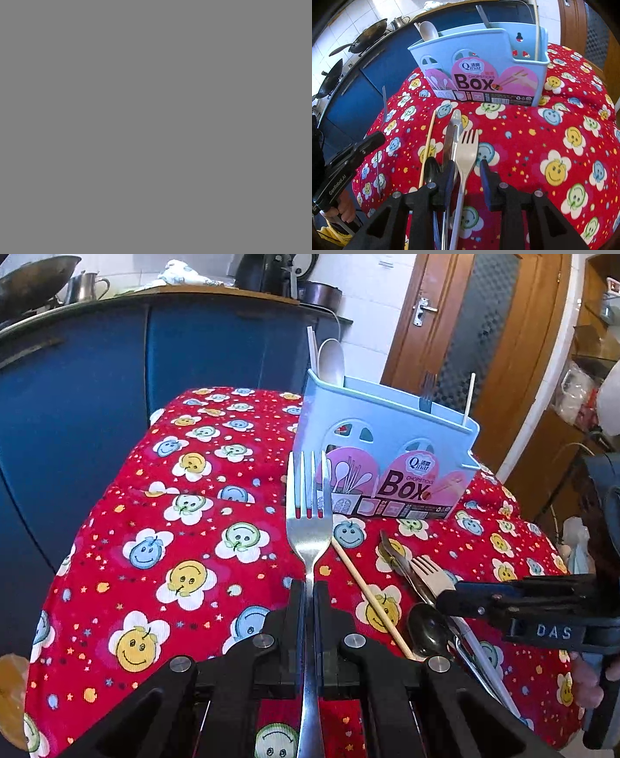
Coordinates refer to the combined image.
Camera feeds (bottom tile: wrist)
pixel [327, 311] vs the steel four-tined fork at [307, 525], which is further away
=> Pixel [327, 311] sits farther back.
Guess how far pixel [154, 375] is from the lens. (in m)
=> Roughly 0.490 meters from the viewpoint.
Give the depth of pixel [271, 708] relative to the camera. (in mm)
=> I'd estimate 110 millimeters.
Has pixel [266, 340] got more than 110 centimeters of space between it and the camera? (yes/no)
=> no
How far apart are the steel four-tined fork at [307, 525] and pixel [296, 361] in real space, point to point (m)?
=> Straight line: 1.112 meters.
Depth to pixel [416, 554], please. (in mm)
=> 220 millimeters from the camera.
